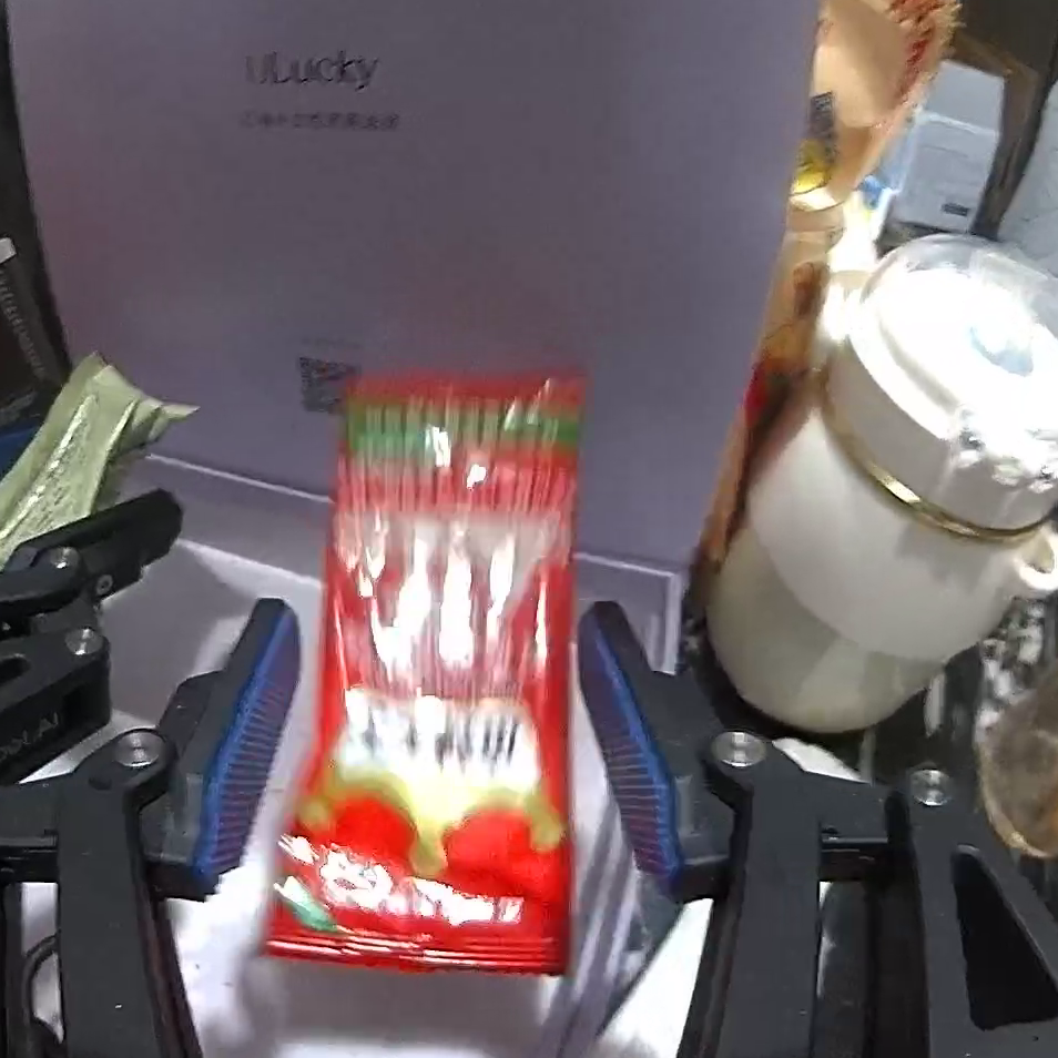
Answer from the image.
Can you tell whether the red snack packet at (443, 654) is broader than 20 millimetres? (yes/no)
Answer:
Yes.
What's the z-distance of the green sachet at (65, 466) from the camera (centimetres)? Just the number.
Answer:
16.3
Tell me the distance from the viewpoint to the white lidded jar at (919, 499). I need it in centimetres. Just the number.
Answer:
13.0
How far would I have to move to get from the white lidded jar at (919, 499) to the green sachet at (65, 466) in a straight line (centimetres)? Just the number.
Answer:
21.4
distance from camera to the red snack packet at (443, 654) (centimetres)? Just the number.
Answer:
10.8
